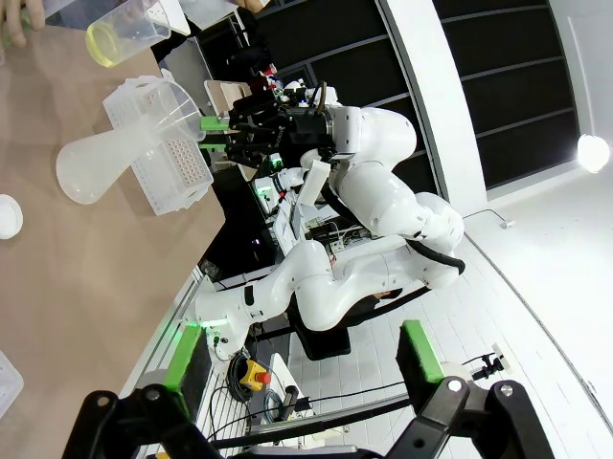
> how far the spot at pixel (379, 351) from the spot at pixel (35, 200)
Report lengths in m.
3.030 m
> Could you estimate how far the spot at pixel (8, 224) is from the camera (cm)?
29.9 cm
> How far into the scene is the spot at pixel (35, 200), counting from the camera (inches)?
14.2 in
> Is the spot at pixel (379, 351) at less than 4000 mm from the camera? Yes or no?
yes
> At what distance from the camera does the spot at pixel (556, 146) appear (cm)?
442.1 cm
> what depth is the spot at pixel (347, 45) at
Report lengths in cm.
435.4 cm
